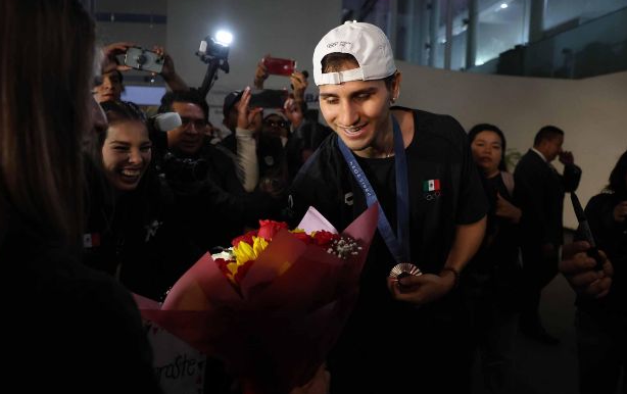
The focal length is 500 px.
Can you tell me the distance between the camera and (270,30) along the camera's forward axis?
588 centimetres

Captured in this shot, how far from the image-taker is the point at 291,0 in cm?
561

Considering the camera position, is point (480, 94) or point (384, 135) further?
point (480, 94)

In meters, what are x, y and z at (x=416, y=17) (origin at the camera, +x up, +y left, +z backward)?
(1.77, -1.01, -4.91)

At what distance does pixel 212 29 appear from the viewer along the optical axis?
19.9 feet

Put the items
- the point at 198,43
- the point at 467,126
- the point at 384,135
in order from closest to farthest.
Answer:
the point at 384,135, the point at 467,126, the point at 198,43

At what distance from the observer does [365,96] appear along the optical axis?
61.2 inches

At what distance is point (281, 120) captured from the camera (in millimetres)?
3457

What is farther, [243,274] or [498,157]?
[498,157]

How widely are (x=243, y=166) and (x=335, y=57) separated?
1396 millimetres

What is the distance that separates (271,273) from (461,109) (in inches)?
64.7

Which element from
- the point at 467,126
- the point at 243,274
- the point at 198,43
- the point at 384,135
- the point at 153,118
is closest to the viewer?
the point at 243,274

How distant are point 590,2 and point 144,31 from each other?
223 inches

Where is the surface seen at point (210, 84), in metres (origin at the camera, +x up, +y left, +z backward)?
(0.70, 0.64, -3.06)

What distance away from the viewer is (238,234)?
2468 mm

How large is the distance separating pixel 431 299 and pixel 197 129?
165cm

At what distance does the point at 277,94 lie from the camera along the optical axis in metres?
3.48

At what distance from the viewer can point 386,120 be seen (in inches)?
65.2

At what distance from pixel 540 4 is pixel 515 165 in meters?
1.90

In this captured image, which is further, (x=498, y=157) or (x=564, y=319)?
(x=564, y=319)

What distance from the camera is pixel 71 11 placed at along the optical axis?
2.14ft

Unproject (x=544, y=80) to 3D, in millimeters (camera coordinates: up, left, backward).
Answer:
(509, -1005, -2175)

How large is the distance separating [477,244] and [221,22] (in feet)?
16.9
